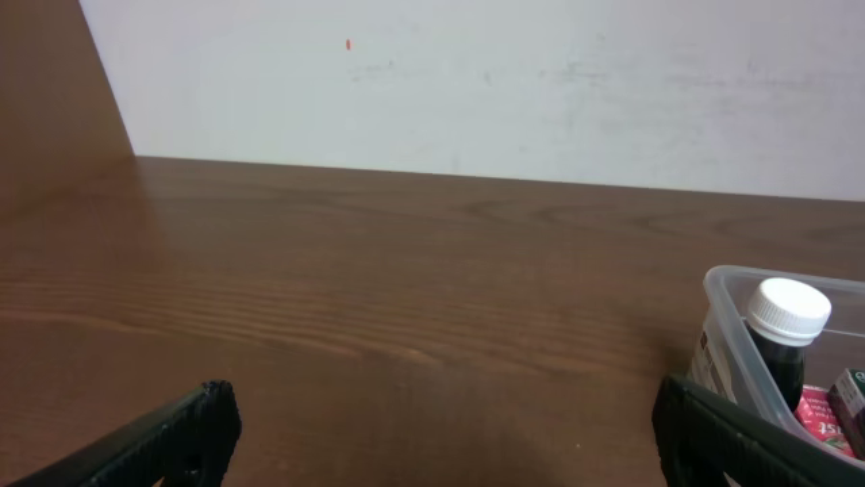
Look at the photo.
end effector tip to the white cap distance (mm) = 212
